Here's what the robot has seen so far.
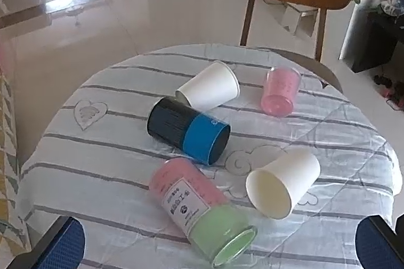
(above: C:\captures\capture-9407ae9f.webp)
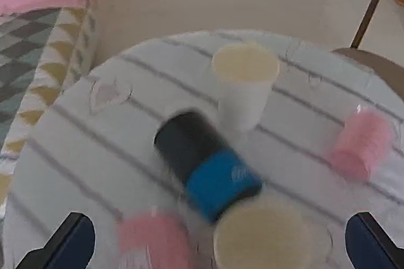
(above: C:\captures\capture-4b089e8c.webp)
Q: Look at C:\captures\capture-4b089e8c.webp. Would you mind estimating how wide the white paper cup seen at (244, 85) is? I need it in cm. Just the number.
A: 6.4
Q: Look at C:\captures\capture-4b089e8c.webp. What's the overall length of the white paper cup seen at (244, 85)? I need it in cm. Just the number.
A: 10.0
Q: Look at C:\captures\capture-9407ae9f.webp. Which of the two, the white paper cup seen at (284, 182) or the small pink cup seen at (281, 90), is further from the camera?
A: small pink cup
